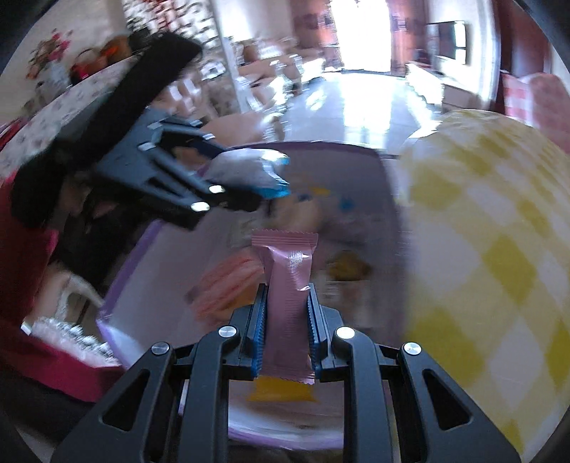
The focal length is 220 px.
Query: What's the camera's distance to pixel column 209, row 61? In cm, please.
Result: Approximately 122.5 centimetres.
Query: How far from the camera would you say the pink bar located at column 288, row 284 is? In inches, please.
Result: Approximately 4.2 inches.
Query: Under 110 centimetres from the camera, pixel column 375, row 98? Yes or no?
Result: No.
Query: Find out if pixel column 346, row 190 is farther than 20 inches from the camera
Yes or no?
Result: No.
